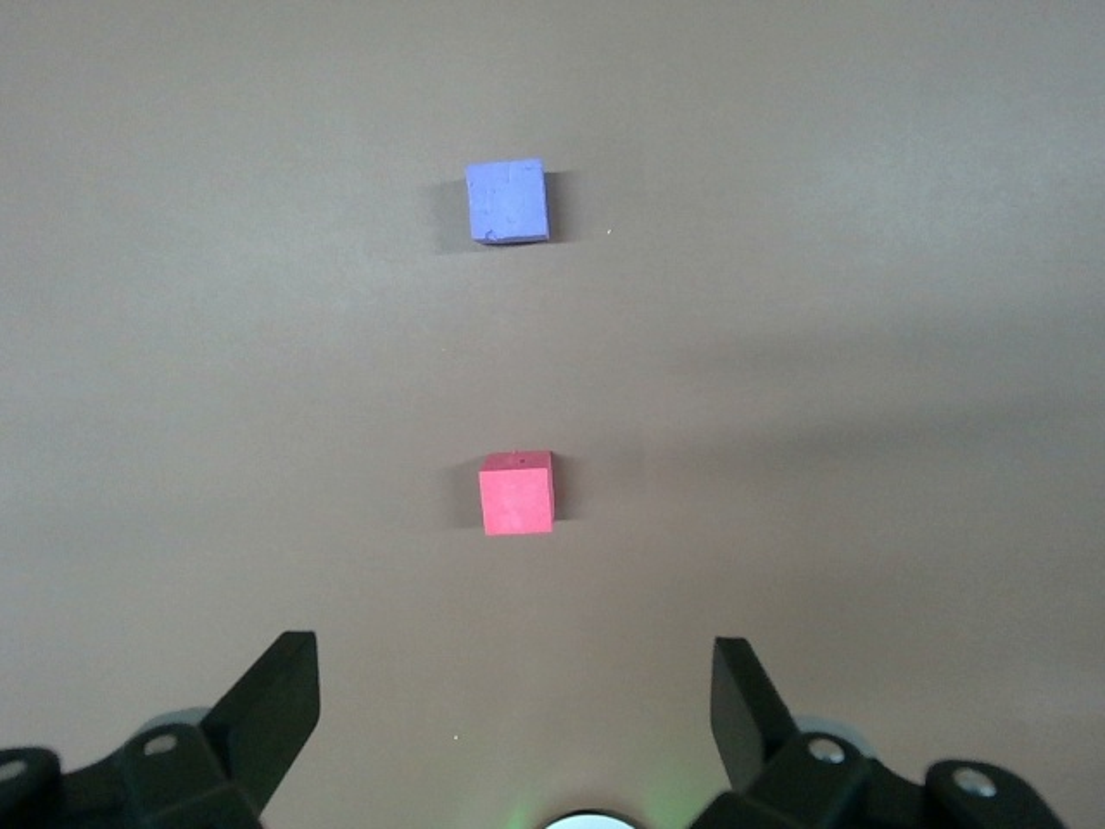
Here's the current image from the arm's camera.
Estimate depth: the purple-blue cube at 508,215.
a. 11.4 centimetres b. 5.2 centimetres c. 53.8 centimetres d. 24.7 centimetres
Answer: c. 53.8 centimetres
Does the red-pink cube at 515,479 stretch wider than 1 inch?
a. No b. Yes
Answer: b. Yes
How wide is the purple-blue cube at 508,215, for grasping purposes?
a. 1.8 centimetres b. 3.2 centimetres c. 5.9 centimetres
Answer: c. 5.9 centimetres
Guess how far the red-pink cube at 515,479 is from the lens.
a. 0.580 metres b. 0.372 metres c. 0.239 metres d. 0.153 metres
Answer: a. 0.580 metres
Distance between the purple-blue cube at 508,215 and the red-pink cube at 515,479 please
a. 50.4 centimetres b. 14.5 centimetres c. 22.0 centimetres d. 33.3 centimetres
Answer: c. 22.0 centimetres
